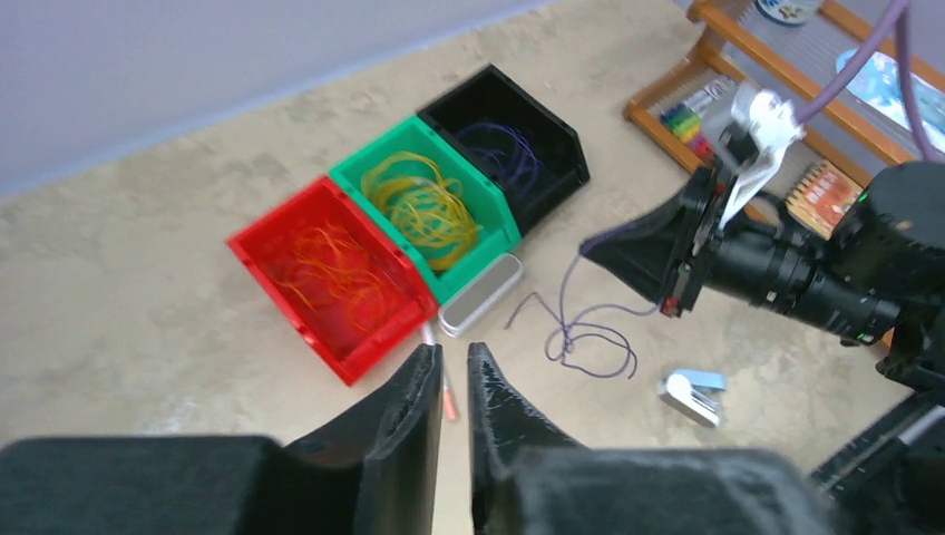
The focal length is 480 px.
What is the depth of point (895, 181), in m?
0.240
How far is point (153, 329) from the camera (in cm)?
49.9
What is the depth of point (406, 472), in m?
0.077
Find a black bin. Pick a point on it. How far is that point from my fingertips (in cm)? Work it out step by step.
Where the fingertips would meet: at (454, 353), depth ~ 14.8 cm
Black bin: at (503, 130), depth ~ 61.3 cm
Ahead = object depth - fingertip depth = 61.3 - 14.8 = 46.5 cm
Right of the fingertips ~ 3.8 cm
Down from the fingertips ~ -20.5 cm
Total distance = sqrt(ahead**2 + right**2 + down**2) = sqrt(46.5**2 + 3.8**2 + (-20.5)**2) = 51.0 cm
